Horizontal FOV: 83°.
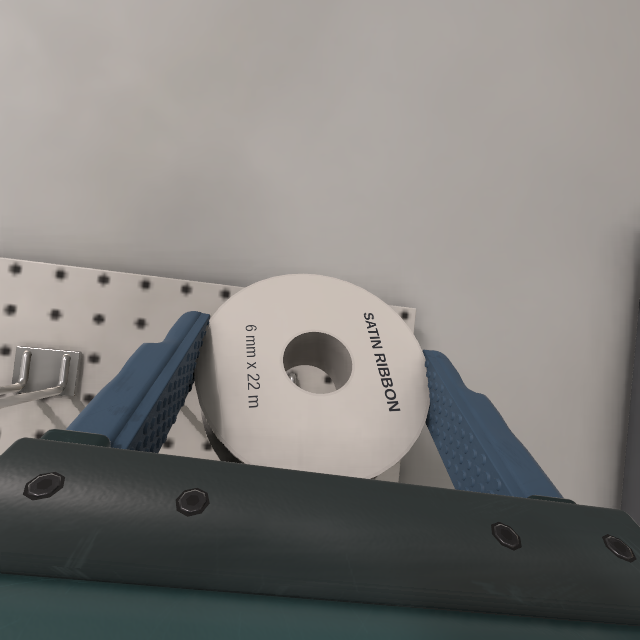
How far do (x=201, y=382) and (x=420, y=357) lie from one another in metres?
0.085

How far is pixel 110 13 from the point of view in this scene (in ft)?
0.839

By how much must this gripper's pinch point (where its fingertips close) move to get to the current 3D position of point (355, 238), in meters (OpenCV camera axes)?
(0.029, -0.077, 0.130)

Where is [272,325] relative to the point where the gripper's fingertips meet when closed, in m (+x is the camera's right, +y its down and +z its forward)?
(-0.017, -0.011, -0.008)

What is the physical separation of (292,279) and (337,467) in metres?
0.081

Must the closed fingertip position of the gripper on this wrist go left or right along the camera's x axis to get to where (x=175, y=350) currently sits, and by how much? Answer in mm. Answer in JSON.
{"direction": "left", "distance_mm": 43}

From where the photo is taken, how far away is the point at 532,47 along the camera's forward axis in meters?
0.306

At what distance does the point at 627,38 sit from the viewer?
1.053 ft

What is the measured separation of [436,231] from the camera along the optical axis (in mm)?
292

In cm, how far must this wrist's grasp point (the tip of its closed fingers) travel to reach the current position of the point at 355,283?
13.9

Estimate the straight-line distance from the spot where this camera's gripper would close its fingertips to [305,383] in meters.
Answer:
0.104

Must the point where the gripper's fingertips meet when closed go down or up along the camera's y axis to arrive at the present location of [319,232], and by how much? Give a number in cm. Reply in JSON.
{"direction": "up", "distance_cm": 8.1}

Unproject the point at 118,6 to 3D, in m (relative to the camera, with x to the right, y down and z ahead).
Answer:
(-0.143, -0.222, 0.257)

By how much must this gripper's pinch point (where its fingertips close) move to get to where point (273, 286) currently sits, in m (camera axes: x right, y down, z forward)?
(-0.018, -0.028, 0.004)

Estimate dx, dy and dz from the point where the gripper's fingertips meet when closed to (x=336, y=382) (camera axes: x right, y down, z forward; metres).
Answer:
(0.009, 0.014, 0.010)

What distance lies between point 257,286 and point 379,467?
0.280ft

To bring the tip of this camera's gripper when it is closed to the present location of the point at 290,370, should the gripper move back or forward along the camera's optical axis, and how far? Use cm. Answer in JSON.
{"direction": "forward", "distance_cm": 9.8}

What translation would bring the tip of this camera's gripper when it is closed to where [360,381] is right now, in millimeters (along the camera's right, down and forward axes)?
(17, 10, -15)

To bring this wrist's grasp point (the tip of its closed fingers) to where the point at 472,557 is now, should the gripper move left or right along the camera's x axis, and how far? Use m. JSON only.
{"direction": "right", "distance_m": 0.025}

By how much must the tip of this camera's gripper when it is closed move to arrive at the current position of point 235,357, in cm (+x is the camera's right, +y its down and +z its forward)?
(-2.9, 0.0, -1.9)
